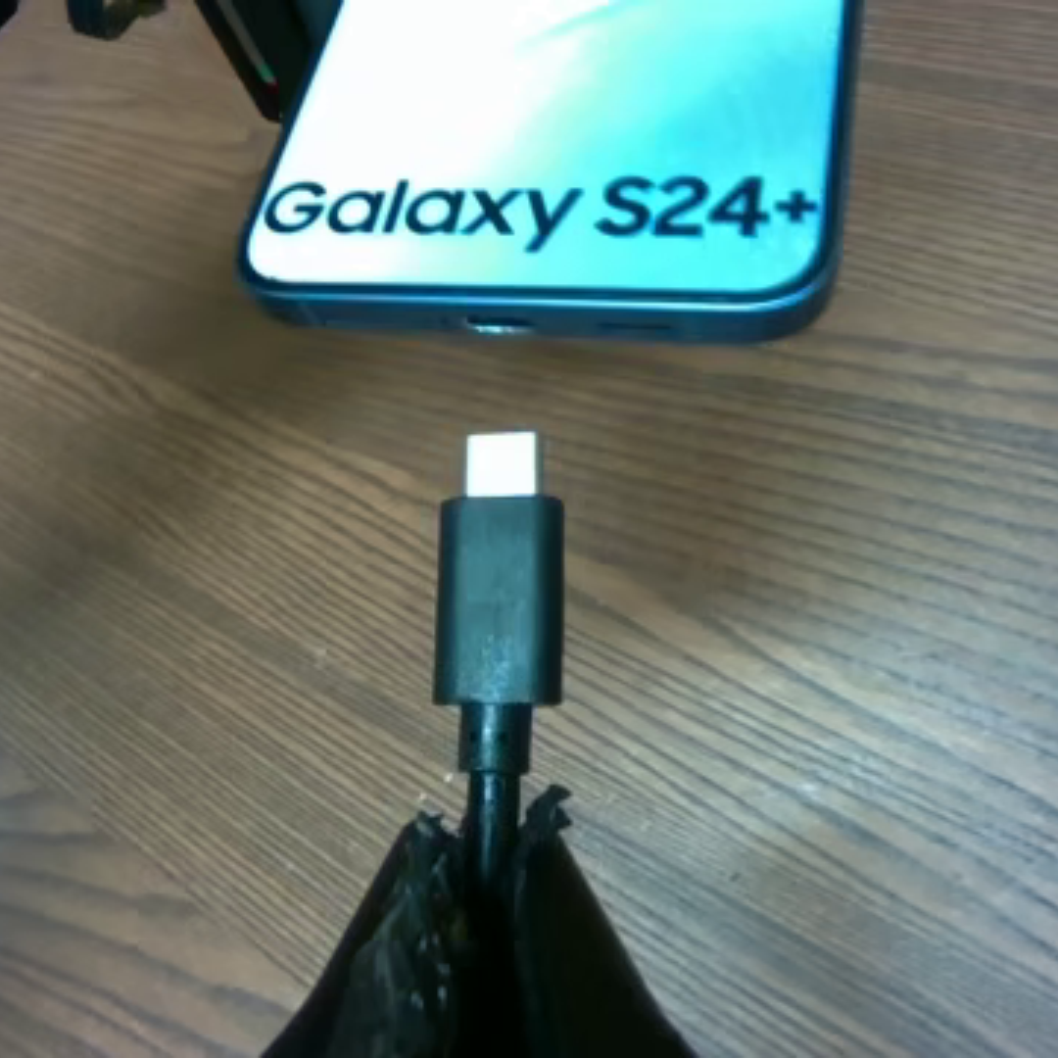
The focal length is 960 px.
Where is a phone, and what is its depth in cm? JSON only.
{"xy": [556, 171], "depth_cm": 11.7}
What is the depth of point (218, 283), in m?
0.414
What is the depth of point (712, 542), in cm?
30.7
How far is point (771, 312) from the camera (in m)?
0.103
